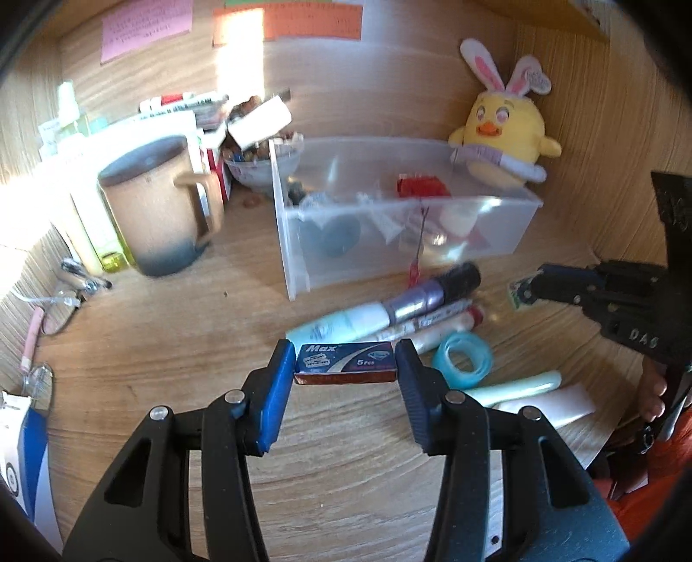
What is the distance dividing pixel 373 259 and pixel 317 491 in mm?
167

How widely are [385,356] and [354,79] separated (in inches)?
15.46

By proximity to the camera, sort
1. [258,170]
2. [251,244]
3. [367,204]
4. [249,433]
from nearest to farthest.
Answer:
[249,433], [367,204], [251,244], [258,170]

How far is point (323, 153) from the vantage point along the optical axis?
281 millimetres

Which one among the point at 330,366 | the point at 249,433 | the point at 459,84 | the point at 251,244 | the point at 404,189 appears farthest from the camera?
the point at 459,84

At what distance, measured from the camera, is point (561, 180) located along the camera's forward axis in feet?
1.064

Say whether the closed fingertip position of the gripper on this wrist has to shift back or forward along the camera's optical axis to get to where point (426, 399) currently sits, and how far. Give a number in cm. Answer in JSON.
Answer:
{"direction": "back", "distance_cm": 5.8}

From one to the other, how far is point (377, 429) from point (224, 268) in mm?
186

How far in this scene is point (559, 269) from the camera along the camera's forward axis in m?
0.149

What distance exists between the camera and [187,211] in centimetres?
18.9

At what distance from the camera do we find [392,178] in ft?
1.070

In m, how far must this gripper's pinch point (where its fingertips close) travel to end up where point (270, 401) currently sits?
0.061

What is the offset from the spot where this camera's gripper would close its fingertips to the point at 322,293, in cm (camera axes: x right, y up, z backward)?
(-1.8, 2.3, -8.1)

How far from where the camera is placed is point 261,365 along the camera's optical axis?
164 mm

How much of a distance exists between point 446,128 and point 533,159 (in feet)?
0.581

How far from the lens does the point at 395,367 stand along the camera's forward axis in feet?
0.334

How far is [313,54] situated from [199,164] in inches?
8.95

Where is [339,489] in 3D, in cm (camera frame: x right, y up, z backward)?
(-0.3, -11.5, -11.2)

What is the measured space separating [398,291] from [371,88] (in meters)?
0.326

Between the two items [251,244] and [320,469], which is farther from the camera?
[251,244]

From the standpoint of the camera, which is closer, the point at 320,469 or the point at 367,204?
the point at 320,469

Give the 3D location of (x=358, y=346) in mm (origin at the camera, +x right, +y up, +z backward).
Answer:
(5, -29, -112)

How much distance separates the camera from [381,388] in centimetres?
15.8

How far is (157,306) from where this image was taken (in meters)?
0.189

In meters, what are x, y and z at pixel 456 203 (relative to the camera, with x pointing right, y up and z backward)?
(0.083, 0.057, -0.183)

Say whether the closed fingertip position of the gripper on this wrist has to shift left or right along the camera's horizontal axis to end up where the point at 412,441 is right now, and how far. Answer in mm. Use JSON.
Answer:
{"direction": "right", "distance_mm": 40}

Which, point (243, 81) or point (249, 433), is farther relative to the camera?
point (243, 81)
